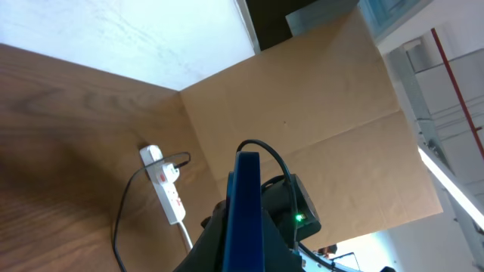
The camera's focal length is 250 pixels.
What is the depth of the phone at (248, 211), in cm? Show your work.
True size ~ 1.0 cm
Opposite edges: (228, 211), (262, 211)
Apparent size = 262 - 228 = 34 px
Depth = focal length * true size / apparent size = 250 * 1.0 / 34 = 7.4 cm
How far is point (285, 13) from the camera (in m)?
0.858
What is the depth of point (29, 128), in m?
0.369
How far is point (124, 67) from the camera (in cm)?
63.2
